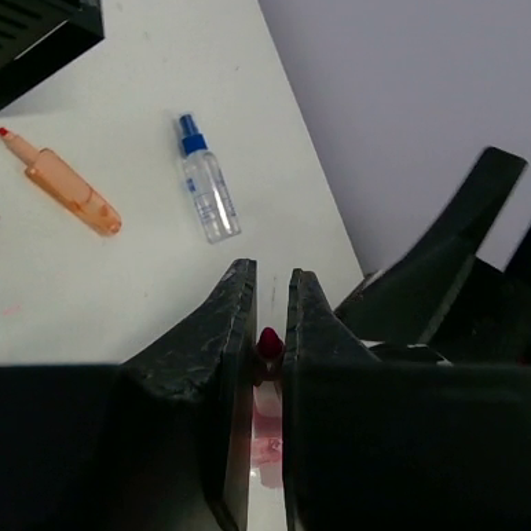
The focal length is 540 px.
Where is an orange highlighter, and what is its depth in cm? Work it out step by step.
Pixel: (47, 171)
Edge pixels: (48, 192), (69, 166)
Size in pixels = √((69 - 48)² + (192 - 166)²) = 33 px
True size ≈ 2.5 cm
Depth = focal length × true size / size in pixels = 540 × 2.5 / 33 = 40.9 cm
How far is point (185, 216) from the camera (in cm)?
52.0
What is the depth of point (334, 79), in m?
0.79
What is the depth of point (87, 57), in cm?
47.2
